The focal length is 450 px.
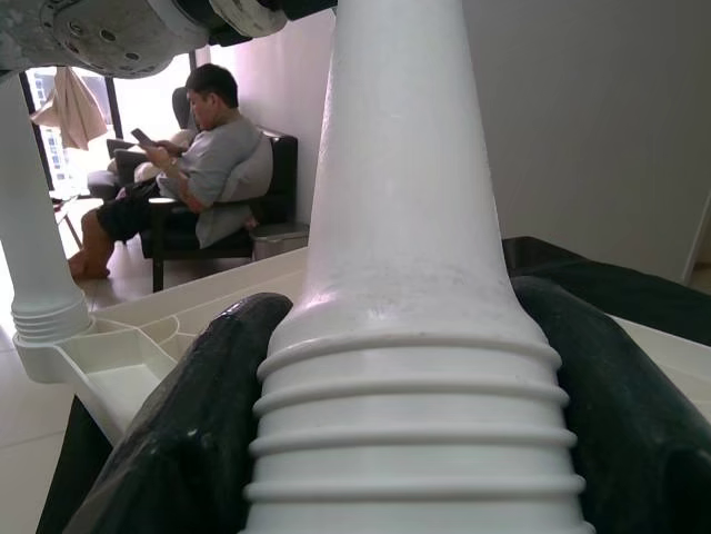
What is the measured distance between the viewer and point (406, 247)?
6.7 centimetres

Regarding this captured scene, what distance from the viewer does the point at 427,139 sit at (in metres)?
0.075

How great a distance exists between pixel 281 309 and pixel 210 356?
0.056 ft

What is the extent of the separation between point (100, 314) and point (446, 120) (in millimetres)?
381

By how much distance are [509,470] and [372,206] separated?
0.041 m

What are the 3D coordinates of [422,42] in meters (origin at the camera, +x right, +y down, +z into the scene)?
(0.012, -0.041, 0.083)

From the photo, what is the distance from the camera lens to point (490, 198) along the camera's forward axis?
80mm

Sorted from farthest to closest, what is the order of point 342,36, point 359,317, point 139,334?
point 139,334 > point 342,36 > point 359,317

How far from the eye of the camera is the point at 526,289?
0.258ft

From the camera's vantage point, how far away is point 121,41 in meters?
0.197

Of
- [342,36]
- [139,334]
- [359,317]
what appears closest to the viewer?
[359,317]

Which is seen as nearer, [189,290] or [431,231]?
[431,231]

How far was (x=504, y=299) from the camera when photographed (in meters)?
0.067

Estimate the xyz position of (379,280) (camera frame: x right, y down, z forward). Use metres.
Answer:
(0.003, 0.002, 0.065)

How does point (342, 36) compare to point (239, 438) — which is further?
point (342, 36)

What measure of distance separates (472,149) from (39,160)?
380 mm

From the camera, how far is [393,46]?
8.3 centimetres

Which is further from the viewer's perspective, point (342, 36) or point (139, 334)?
point (139, 334)

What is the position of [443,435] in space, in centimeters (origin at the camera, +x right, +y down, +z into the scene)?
(1.1, 2.1, 5.6)

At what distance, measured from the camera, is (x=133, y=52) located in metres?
0.202

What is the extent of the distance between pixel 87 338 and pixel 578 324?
35.3 centimetres

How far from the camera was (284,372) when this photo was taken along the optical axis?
0.064 metres

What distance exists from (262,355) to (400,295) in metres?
0.025
